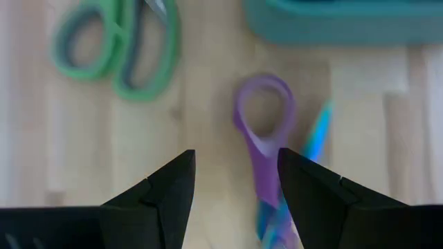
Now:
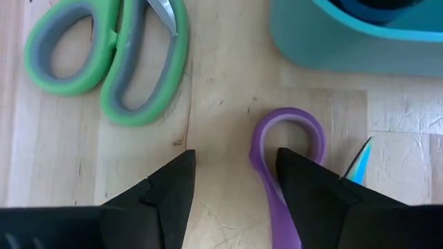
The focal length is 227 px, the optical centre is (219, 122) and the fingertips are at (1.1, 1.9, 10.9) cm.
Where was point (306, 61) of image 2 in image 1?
[272, 38]
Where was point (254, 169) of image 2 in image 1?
[237, 130]
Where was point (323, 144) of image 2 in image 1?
[292, 105]
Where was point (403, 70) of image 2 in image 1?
[348, 41]
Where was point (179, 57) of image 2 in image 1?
[172, 40]
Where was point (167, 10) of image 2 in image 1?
[160, 5]
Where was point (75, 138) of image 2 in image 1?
[95, 114]
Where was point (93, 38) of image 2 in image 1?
[103, 30]
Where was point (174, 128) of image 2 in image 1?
[172, 102]
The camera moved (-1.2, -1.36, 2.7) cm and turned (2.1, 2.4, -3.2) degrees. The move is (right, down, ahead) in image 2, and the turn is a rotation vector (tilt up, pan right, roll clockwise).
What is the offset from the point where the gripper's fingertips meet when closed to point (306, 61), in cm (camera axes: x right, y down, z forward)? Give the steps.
Same point in image 1: (272, 38)
Lens distortion: small
Corrected for the turn = (272, 38) rotated by (-2.1, -2.4, 3.2) degrees = (266, 51)
Parallax in x = 266 − 306 = -40 px
Pixels from centre = 266 − 219 = 47 px
Depth = (focal length × move right − pixels from centre × move ahead) ÷ parallax = (227 × (-1.2) − 47 × 2.7) ÷ (-40) = (-272.4 − 126.9) ÷ (-40) = -399.3 ÷ (-40) = 10.0 cm
Right of the camera = (x − centre x) × depth ÷ focal length = (306 − 219) × 10.0 ÷ 227 = 3.8 cm
Down from the camera = (y − centre y) × depth ÷ focal length = (61 − 122) × 10.0 ÷ 227 = -2.7 cm
From the fingertips = (right, down, depth) − fingertips = (3.8, -2.7, 10.0) − (1.1, 1.9, 10.9) = (2.7, -4.6, -0.9) cm
Between the fingers? no
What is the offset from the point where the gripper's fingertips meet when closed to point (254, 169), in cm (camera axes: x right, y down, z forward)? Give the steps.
Same point in image 1: (237, 130)
Lens distortion: small
Corrected for the turn = (237, 130) rotated by (-2.1, -2.4, 3.2) degrees = (227, 139)
Parallax in y = 139 − 169 = -30 px
Pixels from centre = 139 − 122 = 17 px
Depth = (focal length × move down − pixels from centre × move ahead) ÷ parallax = (227 × (-1.36) − 17 × 2.7) ÷ (-30) = (-308.72 − 45.9) ÷ (-30) = -354.62 ÷ (-30) = 11.8 cm
Right of the camera = (x − centre x) × depth ÷ focal length = (254 − 219) × 11.8 ÷ 227 = 1.8 cm
Down from the camera = (y − centre y) × depth ÷ focal length = (169 − 122) × 11.8 ÷ 227 = 2.4 cm
From the fingertips = (right, down, depth) − fingertips = (1.8, 2.4, 11.8) − (1.1, 1.9, 10.9) = (0.7, 0.5, 0.9) cm
Between the fingers? maybe
